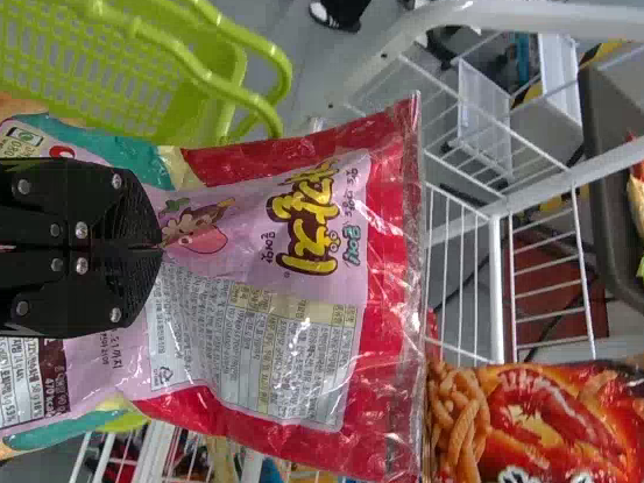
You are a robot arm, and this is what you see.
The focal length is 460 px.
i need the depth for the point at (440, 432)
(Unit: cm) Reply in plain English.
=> In camera coordinates, the point at (440, 432) has a depth of 35.1 cm.
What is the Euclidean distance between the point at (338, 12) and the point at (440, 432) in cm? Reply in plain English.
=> Between the point at (338, 12) and the point at (440, 432), the distance is 206.8 cm.
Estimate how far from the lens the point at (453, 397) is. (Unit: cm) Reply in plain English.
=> The point at (453, 397) has a depth from the camera of 35.9 cm.
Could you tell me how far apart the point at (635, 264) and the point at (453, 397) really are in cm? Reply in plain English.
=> distance from the point at (635, 264) to the point at (453, 397) is roughly 100.8 cm
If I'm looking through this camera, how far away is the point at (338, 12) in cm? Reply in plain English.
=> The camera sees the point at (338, 12) at a depth of 205.2 cm.
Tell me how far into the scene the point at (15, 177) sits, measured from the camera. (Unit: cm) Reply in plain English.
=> The picture puts the point at (15, 177) at a depth of 10.5 cm.
